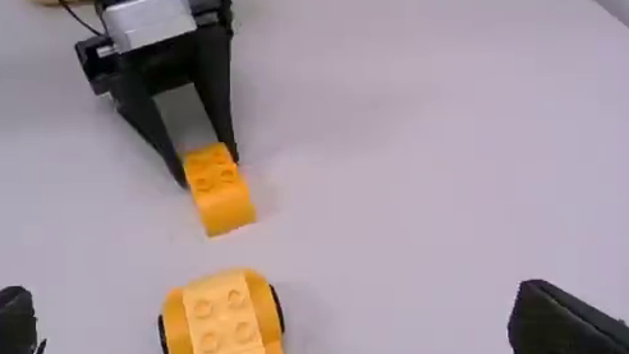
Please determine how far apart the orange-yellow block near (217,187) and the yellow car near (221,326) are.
9.4 cm

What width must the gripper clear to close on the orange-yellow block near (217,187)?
3.2 cm

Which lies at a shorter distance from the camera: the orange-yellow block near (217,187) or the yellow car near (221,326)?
the yellow car

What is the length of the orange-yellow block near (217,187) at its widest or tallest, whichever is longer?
5.5 cm

